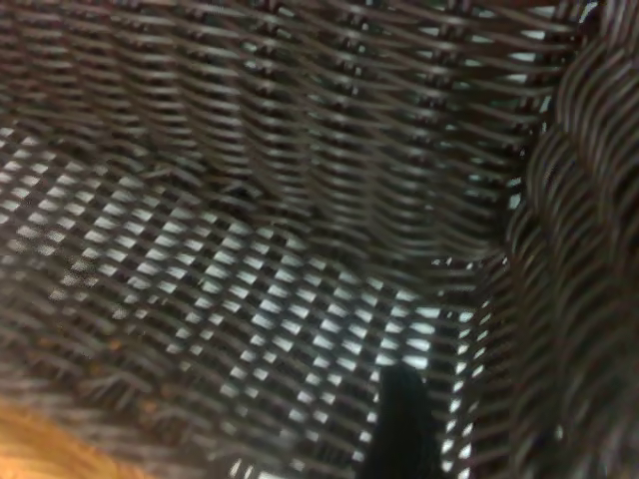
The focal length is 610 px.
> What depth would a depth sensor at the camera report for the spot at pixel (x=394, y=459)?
9.0 centimeters.
